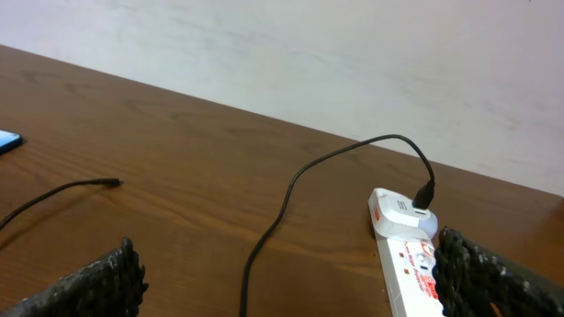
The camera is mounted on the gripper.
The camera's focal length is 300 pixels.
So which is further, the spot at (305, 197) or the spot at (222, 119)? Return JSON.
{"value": "spot at (222, 119)"}
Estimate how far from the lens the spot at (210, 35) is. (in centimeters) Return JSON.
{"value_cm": 55.8}
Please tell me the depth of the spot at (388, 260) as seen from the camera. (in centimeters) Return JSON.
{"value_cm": 31.5}
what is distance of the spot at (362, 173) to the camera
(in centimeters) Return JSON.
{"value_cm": 50.1}
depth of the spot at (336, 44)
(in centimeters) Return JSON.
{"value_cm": 53.4}
